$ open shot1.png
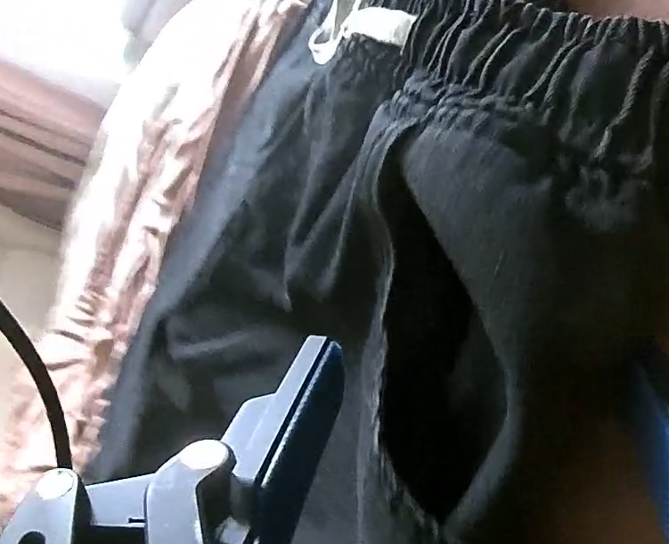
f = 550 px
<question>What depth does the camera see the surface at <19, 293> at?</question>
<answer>roughly 1.62 m</answer>
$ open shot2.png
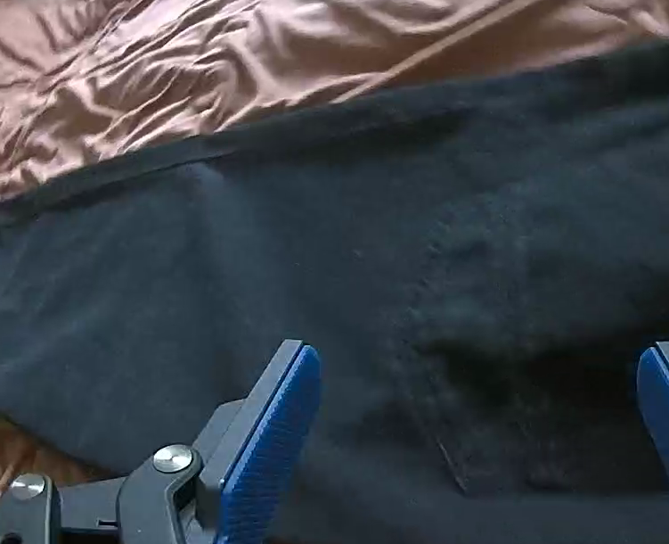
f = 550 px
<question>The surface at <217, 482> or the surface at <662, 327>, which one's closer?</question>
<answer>the surface at <217, 482></answer>
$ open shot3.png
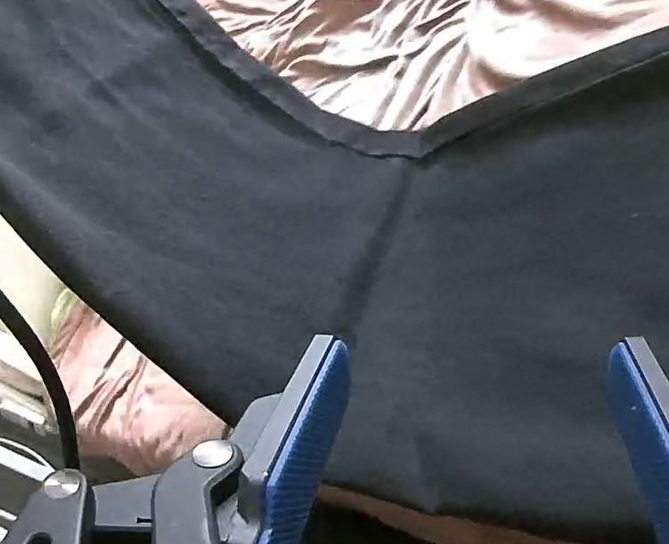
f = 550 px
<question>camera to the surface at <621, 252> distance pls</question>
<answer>roughly 0.22 m</answer>
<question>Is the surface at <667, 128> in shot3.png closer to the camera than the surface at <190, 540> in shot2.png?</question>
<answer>no</answer>
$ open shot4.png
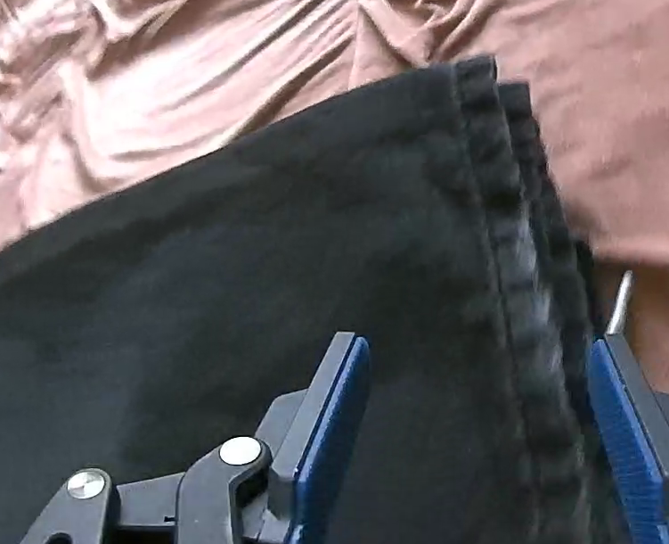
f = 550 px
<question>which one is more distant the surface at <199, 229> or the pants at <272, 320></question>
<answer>the surface at <199, 229></answer>
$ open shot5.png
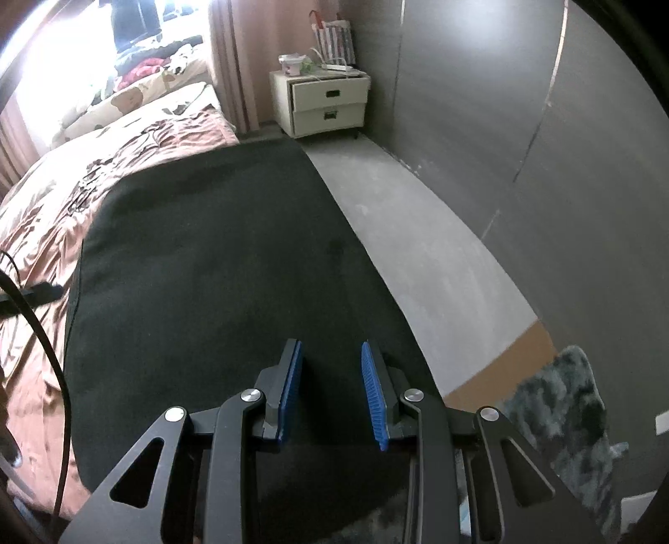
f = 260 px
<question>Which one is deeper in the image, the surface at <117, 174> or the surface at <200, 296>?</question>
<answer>the surface at <117, 174></answer>
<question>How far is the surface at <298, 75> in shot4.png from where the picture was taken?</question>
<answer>roughly 0.37 m</answer>
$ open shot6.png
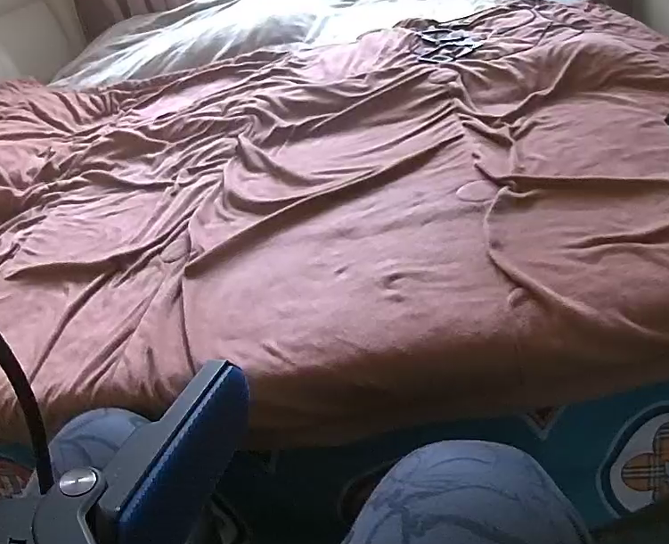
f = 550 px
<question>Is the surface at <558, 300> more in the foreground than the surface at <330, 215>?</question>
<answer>yes</answer>
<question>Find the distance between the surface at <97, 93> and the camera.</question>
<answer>roughly 0.96 m</answer>
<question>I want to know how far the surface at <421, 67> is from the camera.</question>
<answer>roughly 0.68 m</answer>
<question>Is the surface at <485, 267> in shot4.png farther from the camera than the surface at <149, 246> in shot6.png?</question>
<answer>no</answer>
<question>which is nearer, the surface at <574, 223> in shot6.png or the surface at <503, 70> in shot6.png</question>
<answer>the surface at <574, 223> in shot6.png</answer>
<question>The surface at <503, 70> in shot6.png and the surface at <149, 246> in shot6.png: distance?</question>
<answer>roughly 0.45 m</answer>
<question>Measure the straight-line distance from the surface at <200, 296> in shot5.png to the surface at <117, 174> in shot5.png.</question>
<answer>roughly 0.51 m</answer>
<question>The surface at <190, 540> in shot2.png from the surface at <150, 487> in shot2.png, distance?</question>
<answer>roughly 0.01 m</answer>
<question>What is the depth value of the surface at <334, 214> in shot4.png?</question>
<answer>roughly 0.29 m</answer>
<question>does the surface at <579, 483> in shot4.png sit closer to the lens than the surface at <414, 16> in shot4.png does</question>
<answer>yes</answer>
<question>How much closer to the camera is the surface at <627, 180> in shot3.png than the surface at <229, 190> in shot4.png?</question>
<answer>0.09 m</answer>
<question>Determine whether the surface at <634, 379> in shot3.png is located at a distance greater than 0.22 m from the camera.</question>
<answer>no</answer>
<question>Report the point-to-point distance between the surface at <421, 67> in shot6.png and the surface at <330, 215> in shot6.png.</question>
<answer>roughly 0.32 m</answer>
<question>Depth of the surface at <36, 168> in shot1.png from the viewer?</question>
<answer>roughly 1.69 m</answer>
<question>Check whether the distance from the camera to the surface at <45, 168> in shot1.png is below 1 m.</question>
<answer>no</answer>
